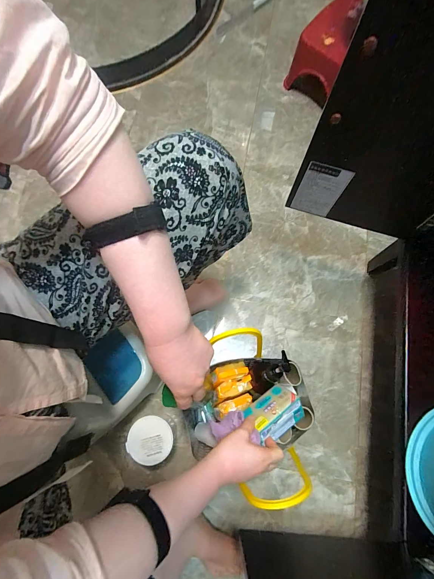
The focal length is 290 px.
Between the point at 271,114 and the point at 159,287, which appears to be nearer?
the point at 159,287

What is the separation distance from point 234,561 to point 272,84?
1.427m

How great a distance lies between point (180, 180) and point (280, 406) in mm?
412

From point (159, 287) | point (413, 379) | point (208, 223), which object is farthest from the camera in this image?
point (413, 379)

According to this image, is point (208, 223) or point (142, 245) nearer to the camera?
point (142, 245)

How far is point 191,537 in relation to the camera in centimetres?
55.9

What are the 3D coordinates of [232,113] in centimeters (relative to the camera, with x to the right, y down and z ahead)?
(5.0, -60.7, 102.7)

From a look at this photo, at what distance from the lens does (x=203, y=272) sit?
32.44 inches

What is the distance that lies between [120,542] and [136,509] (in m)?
0.039

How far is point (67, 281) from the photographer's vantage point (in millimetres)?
389

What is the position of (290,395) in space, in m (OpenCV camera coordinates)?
(0.135, 0.199, 0.525)

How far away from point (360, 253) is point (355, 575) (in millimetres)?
718

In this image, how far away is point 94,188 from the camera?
0.233m

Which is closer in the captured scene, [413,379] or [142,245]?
[142,245]

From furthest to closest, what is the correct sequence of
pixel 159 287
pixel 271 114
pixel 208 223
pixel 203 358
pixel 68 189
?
pixel 271 114 > pixel 208 223 > pixel 203 358 > pixel 159 287 > pixel 68 189

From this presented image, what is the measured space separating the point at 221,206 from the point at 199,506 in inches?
15.67

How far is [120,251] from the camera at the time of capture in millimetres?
263

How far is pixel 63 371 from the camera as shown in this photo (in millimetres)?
363

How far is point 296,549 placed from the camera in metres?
0.459

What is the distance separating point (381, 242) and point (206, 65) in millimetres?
880

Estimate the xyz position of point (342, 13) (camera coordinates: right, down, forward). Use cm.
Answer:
(38.7, -84.6, 93.5)

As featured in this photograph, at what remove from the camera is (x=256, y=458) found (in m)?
0.418

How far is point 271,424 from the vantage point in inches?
19.44
